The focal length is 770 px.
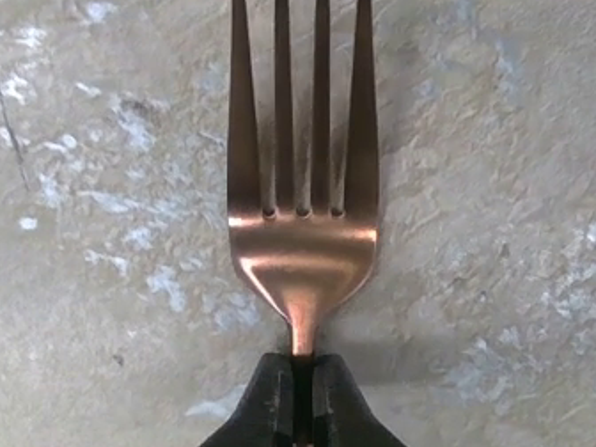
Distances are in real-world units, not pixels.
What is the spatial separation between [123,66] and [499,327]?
0.084 metres

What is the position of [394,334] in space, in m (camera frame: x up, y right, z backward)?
(-0.022, 0.019, -0.148)

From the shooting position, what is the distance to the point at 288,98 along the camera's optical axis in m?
0.130

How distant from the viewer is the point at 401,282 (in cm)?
14.4

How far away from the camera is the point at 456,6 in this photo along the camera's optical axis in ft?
0.420

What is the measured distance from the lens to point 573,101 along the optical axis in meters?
0.132

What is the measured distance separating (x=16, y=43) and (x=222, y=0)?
0.036 m

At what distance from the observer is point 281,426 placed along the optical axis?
0.104m

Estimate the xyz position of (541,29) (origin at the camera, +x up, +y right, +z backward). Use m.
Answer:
(0.032, 0.040, -0.129)

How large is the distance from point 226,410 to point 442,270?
5.2 cm

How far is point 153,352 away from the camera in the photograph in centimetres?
15.1

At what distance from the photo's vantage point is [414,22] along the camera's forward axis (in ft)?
0.424

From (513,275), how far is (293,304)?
0.042 m

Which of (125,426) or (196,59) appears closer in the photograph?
(196,59)

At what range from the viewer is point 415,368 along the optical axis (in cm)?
15.0

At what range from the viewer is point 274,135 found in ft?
0.429

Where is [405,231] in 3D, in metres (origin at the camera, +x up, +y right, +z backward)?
(-0.002, 0.020, -0.141)

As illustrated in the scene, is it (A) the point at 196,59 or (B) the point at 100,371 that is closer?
(A) the point at 196,59

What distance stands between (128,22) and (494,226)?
7.3 cm

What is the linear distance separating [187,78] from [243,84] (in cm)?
1.1
